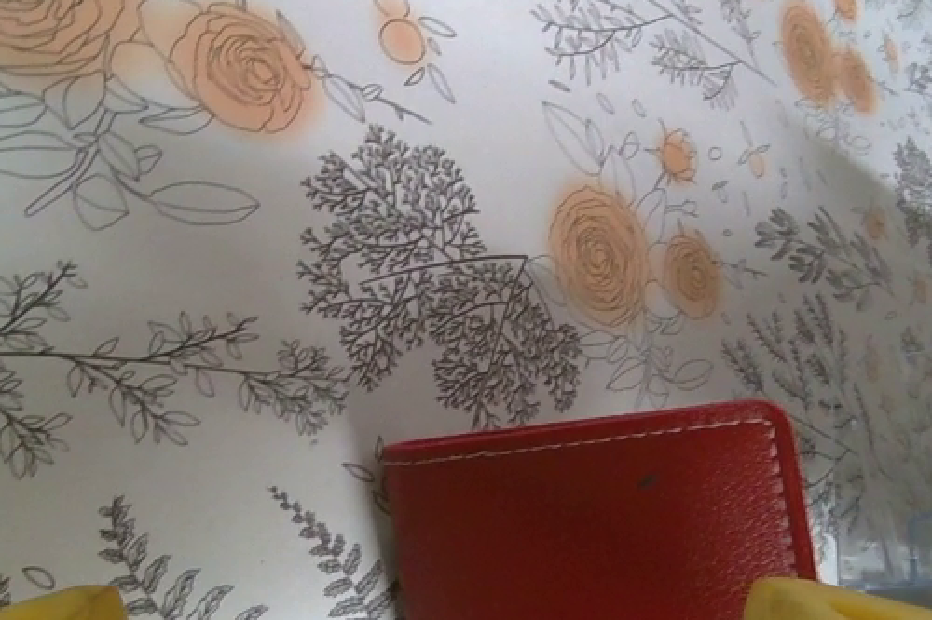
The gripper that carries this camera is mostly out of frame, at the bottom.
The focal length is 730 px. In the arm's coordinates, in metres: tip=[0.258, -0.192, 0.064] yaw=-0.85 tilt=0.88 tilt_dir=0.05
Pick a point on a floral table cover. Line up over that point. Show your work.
Floral table cover: pixel (220, 198)
Spot straight below the gripper: (270, 581)
Gap right in the image: about -0.013 m
Gap up in the image: about 0.071 m
Image right, in the arm's axes = (cos(yaw), sin(yaw)) = (cos(-0.85), sin(-0.85)) = (0.660, -0.751)
Image up, in the arm's axes = (-sin(yaw), cos(yaw)) = (0.751, 0.660)
Move = gap right * image right + gap up * image up = -0.013 * (0.660, -0.751) + 0.071 * (0.751, 0.660) = (0.045, 0.057) m
New position = tip + move = (0.258, -0.192) + (0.045, 0.057) = (0.303, -0.135) m
Length of the move = sqrt(0.045^2 + 0.057^2) = 0.073 m
Lined up to begin with (within 0.02 m)? 0.073 >= 0.02, so no
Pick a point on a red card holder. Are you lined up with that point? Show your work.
Red card holder: pixel (580, 557)
Spot straight below the gripper: (270, 581)
Gap right in the image: about 0.041 m
Gap up in the image: about 0.004 m
Image right, in the arm's axes = (cos(yaw), sin(yaw)) = (cos(-0.85), sin(-0.85)) = (0.660, -0.751)
Image up, in the arm's axes = (-sin(yaw), cos(yaw)) = (0.751, 0.660)
Move = gap right * image right + gap up * image up = 0.041 * (0.660, -0.751) + 0.004 * (0.751, 0.660) = (0.030, -0.028) m
New position = tip + move = (0.258, -0.192) + (0.030, -0.028) = (0.288, -0.220) m
Length of the move = sqrt(0.030^2 + (-0.028)^2) = 0.041 m
Lined up (within 0.02 m)? 0.041 >= 0.02, so no
